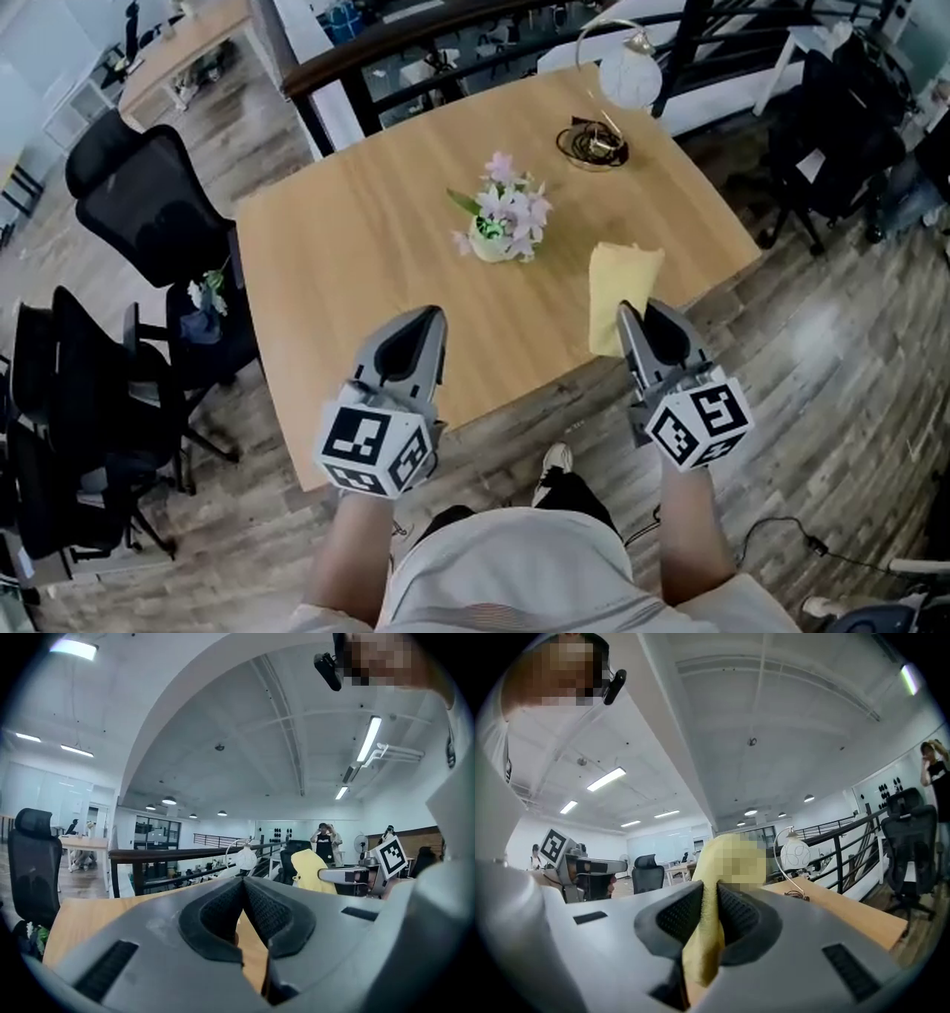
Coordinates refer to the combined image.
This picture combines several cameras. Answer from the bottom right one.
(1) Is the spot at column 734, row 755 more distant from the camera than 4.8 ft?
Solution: yep
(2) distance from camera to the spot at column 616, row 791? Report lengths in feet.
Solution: 11.1
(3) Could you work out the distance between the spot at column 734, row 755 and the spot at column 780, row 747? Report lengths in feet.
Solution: 4.8
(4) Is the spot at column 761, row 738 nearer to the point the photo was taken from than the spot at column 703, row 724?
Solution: nope
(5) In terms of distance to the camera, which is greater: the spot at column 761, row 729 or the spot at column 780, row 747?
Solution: spot at column 780, row 747
